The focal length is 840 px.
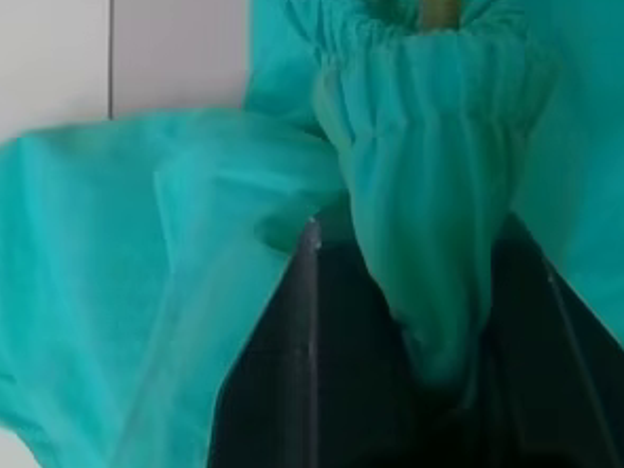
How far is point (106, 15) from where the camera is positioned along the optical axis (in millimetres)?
299

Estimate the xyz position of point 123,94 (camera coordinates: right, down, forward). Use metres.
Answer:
(-0.067, -0.050, 0.296)

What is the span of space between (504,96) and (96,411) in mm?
221

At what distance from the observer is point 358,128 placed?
0.217 ft

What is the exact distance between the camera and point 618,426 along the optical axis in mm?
64

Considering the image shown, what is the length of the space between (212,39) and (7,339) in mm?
121

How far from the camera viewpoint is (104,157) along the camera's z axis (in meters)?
0.273

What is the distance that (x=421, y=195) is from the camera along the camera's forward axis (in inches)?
2.54

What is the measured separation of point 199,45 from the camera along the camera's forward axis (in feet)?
0.943

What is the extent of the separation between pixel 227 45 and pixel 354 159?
227 mm

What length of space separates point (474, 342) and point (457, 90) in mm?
20

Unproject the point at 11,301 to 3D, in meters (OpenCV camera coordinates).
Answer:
(-0.098, 0.022, 0.276)

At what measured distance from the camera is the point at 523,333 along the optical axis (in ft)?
0.211

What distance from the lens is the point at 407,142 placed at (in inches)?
2.54

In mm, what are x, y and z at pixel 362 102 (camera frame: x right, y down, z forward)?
(4, -10, 65)

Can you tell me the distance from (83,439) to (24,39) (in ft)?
0.490

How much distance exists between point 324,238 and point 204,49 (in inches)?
9.04

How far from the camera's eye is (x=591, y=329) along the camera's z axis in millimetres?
67
